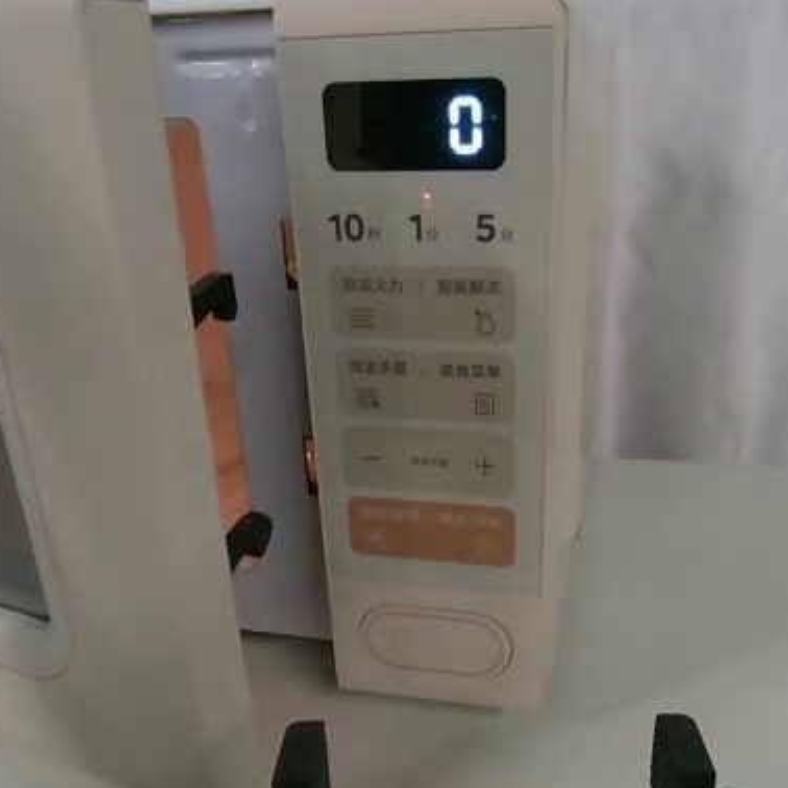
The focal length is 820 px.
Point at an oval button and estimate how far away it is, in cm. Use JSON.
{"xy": [438, 641], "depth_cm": 30.5}
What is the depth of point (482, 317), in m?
0.25
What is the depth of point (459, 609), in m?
0.30
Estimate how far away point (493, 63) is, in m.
0.22
